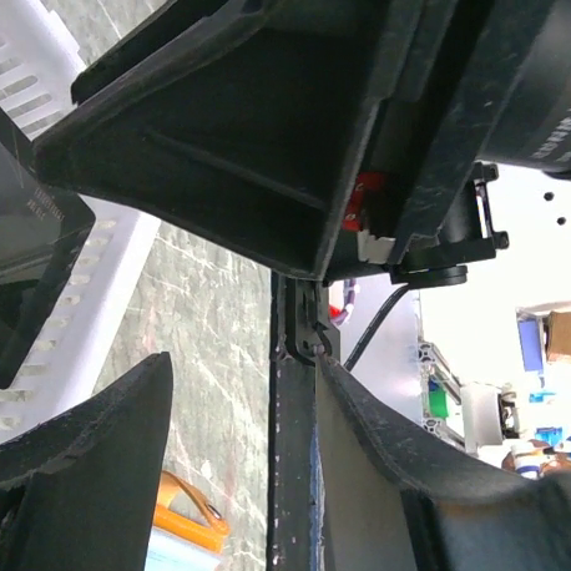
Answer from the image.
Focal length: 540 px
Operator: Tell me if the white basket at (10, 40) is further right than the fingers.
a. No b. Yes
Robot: a
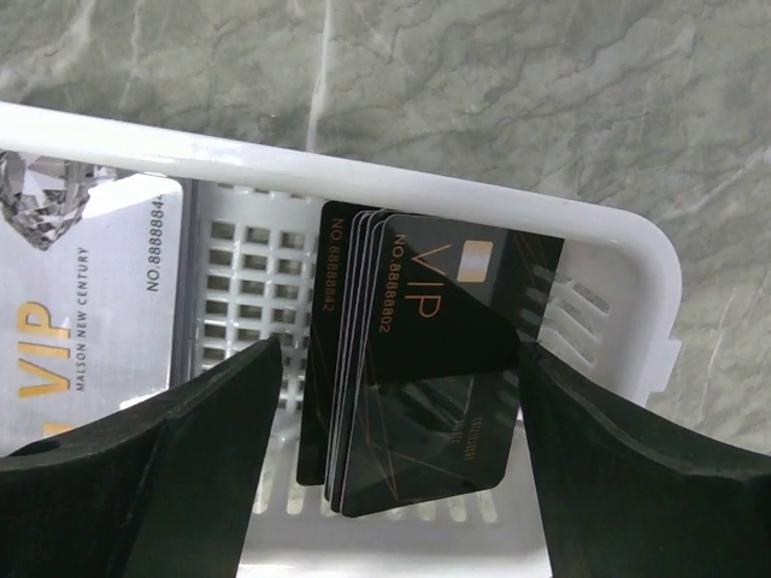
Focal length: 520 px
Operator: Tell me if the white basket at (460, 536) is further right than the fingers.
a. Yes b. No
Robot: a
